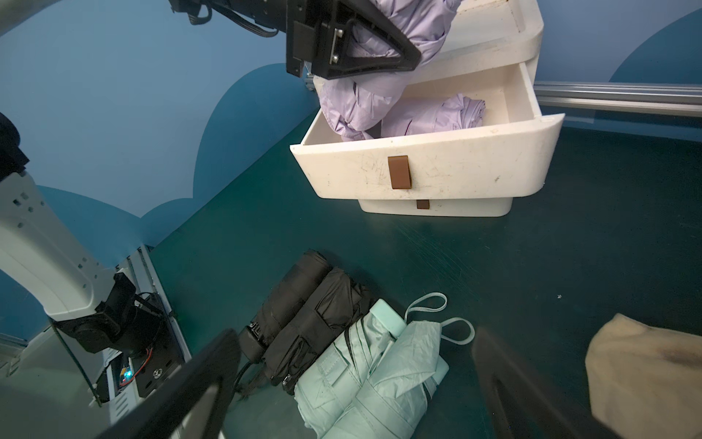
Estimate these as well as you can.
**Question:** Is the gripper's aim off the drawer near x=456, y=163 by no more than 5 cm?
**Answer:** No

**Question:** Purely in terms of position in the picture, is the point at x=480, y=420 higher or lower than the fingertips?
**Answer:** In the picture, the point at x=480, y=420 appears lower than the fingertips.

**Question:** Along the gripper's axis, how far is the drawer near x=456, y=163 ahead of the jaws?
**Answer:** 17.2 cm more.

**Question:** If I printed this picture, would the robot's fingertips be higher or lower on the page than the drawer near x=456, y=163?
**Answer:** In the picture, the robot's fingertips appear lower than the drawer near x=456, y=163.

